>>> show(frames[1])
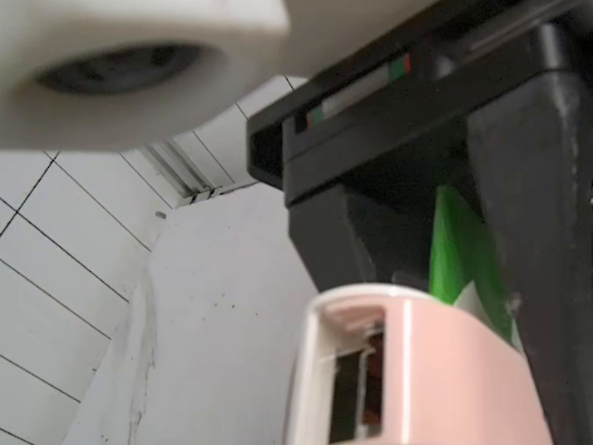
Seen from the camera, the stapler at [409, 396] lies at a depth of 8 cm.
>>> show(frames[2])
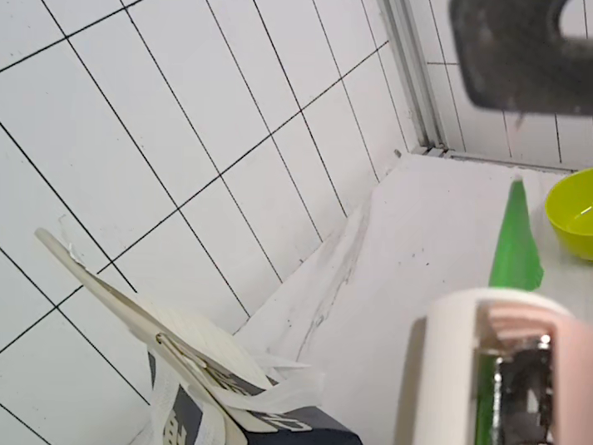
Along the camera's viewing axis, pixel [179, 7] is 61 cm out.
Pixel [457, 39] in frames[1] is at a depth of 11 cm.
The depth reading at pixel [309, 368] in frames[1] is 9 cm.
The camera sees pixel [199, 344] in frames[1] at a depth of 61 cm.
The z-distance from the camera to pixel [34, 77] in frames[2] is 54 cm.
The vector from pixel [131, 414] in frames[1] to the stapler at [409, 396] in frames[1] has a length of 56 cm.
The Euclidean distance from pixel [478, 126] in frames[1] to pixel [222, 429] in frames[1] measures 46 cm.
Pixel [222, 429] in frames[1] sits 51 cm from the camera.
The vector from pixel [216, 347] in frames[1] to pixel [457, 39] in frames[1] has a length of 51 cm.
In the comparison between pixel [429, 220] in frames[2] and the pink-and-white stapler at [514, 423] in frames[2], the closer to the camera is the pink-and-white stapler at [514, 423] in frames[2].
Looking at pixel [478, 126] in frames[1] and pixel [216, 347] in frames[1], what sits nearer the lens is pixel [478, 126] in frames[1].
